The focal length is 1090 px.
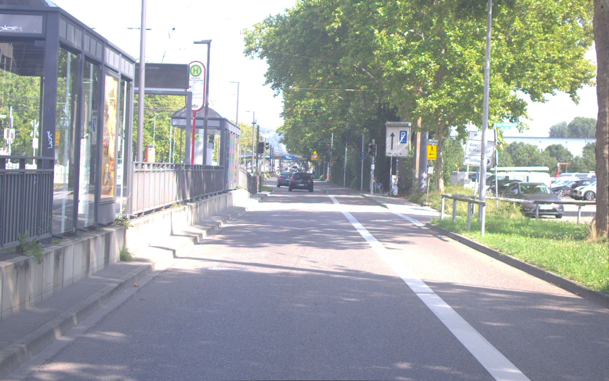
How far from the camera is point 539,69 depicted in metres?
47.7

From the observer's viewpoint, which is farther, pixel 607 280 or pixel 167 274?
pixel 167 274

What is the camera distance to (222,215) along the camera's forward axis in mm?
29868

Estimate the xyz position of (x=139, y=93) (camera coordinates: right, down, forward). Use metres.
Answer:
(-2.59, -1.47, 17.32)

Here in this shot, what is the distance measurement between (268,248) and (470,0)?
1183cm

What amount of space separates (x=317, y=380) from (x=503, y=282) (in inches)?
284

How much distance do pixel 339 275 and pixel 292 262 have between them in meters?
2.14

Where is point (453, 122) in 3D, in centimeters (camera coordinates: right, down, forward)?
(678, -286, 4884)

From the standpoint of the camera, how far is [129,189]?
16.3m

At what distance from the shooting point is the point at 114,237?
567 inches

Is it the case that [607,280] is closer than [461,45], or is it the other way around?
[607,280]

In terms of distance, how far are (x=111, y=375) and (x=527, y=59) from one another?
4120cm

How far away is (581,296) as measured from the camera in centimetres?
1295

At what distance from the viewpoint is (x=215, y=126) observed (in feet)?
106

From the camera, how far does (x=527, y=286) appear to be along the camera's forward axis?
45.6 feet

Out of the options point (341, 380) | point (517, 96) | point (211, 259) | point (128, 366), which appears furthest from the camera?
point (517, 96)

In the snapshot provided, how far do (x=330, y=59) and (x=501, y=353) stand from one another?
5222 cm

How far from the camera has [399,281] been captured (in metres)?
14.2

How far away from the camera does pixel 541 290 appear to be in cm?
1337

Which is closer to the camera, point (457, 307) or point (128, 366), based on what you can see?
point (128, 366)

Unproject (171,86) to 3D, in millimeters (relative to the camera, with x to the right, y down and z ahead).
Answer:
(-3315, -2499, 27432)

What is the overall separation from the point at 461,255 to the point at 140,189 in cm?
534

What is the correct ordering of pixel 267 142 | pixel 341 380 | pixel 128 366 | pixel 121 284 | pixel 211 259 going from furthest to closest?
pixel 267 142
pixel 211 259
pixel 121 284
pixel 128 366
pixel 341 380
